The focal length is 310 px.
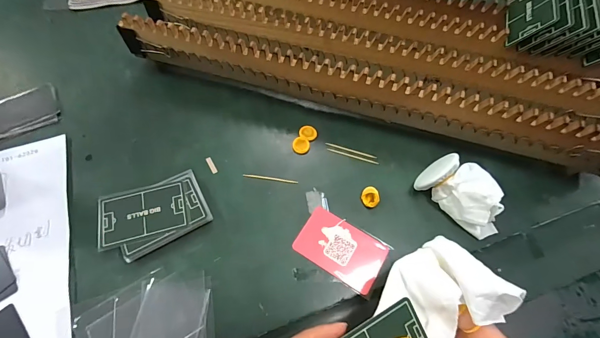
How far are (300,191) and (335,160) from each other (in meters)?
0.058

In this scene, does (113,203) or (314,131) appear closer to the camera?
(113,203)

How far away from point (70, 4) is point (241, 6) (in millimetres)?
297

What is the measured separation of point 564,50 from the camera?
34.9cm

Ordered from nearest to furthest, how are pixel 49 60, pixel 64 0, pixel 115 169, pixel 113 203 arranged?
pixel 113 203 → pixel 115 169 → pixel 49 60 → pixel 64 0

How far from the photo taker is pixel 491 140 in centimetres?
34.4

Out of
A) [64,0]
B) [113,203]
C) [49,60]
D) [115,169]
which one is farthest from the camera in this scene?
[64,0]

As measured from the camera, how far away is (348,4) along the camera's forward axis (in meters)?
0.384

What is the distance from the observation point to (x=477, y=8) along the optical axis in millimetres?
386

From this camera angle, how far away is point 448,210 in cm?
33.0

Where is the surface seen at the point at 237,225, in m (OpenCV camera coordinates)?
(-0.065, 0.059, 0.324)

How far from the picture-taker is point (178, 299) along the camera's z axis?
29.0cm

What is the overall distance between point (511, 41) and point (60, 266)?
53.1 cm

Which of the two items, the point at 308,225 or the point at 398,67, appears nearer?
the point at 308,225

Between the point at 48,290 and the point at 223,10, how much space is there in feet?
1.133

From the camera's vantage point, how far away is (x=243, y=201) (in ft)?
1.105

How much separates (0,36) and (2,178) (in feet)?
0.735

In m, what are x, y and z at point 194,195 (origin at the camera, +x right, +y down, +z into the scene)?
(-0.110, 0.027, 0.325)

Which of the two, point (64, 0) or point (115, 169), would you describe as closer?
point (115, 169)

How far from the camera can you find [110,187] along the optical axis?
339 mm

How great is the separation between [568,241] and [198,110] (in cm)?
44.9

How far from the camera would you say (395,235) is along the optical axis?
0.325 meters

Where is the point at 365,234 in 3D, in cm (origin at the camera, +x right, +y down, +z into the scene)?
(6.7, 6.8, 32.3)
